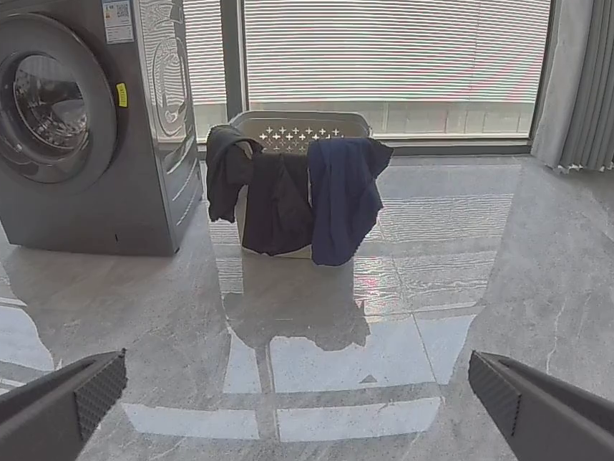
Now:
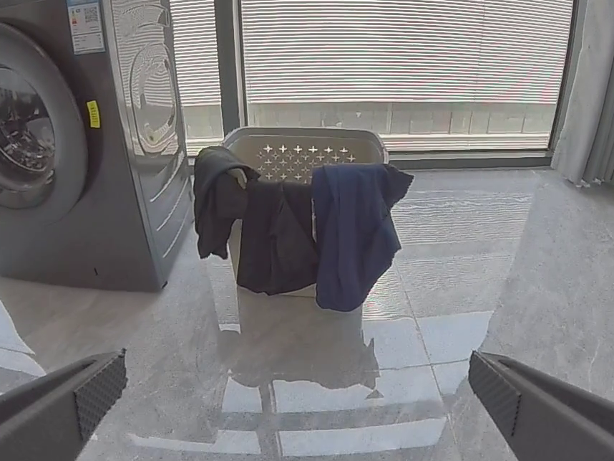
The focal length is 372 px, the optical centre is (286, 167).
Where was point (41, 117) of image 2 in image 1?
[70, 100]
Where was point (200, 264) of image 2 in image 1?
[208, 232]
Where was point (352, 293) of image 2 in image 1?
[343, 249]
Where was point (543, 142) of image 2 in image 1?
[525, 131]
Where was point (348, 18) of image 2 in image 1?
[341, 17]
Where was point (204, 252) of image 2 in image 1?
[214, 216]
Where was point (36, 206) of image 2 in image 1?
[64, 180]
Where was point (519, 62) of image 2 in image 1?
[500, 56]
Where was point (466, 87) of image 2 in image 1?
[450, 79]
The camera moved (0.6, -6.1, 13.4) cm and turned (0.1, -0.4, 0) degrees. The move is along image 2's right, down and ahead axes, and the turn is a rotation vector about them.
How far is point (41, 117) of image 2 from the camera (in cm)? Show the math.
Same point in image 1: (70, 100)
Lens distortion: too large to triangulate
Depth by eye ≈ 79.0 cm
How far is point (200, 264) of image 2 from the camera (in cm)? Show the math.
Same point in image 1: (208, 232)
Lens distortion: small
Corrected for the turn = (208, 232) rotated by (-0.1, 0.4, 0) degrees = (211, 233)
Shift in y = 233 - 264 = -31 px
Pixels from centre = 233 - 167 = 66 px
Depth = (focal length × move down - pixels from centre × move ahead) / shift = (372 × (-6.1) - 66 × 13.4) / (-31) = (-2269.2 - 884.4) / (-31) = -3153.6 / (-31) = 101.7 cm
